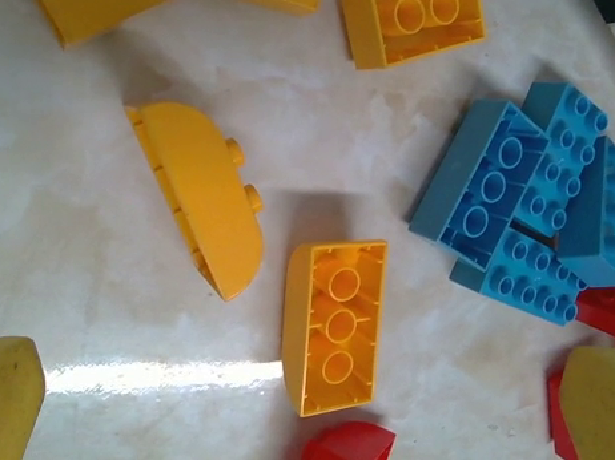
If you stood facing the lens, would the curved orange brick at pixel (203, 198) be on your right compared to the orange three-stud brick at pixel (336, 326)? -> yes
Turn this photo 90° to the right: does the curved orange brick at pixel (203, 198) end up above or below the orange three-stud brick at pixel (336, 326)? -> above
